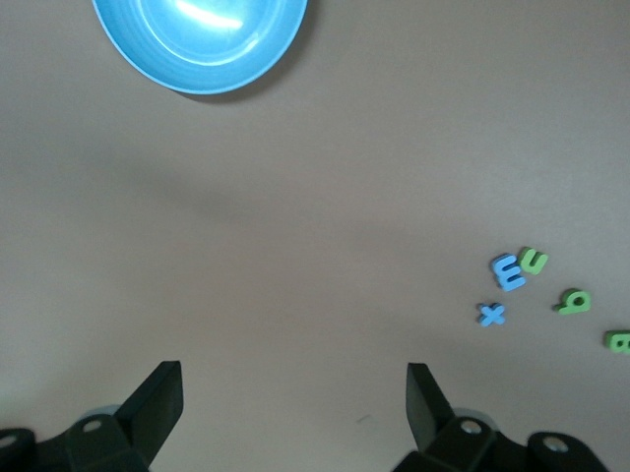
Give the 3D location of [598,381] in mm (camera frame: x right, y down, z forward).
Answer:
(320, 161, 432)

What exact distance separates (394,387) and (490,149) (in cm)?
28.6

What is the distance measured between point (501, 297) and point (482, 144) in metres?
0.17

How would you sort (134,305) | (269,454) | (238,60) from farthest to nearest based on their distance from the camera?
(269,454) → (134,305) → (238,60)

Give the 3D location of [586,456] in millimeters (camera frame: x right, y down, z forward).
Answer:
(65, 52, 92)

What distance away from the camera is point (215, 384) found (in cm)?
46.2

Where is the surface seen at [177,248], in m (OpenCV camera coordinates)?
(-0.155, 0.009, 0.421)

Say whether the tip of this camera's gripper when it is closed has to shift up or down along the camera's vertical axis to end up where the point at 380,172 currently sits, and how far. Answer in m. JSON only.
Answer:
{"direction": "up", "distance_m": 0.131}

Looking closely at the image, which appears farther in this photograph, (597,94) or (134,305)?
(134,305)

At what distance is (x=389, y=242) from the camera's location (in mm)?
406

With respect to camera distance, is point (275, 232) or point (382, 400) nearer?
point (275, 232)

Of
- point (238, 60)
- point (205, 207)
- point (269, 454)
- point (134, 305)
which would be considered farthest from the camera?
point (269, 454)

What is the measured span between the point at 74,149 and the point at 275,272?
0.25 metres

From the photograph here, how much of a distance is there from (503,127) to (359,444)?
1.315 feet

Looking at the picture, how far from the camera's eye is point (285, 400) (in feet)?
1.51

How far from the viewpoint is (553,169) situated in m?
0.38

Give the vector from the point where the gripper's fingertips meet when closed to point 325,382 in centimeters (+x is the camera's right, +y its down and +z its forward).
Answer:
(1.9, 10.6, 28.8)

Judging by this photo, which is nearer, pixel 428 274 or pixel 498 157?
pixel 498 157

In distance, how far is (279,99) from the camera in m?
0.38

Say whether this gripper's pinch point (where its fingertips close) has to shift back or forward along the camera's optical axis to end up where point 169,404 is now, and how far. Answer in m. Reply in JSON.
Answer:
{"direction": "back", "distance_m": 0.025}

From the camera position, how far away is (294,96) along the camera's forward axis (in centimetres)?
37.4

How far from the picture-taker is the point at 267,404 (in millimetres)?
465

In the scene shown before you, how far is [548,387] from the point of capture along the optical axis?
438mm

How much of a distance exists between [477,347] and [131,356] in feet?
1.34

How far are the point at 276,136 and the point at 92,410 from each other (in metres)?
0.42

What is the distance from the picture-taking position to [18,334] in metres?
0.46

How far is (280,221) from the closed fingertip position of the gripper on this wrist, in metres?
0.26
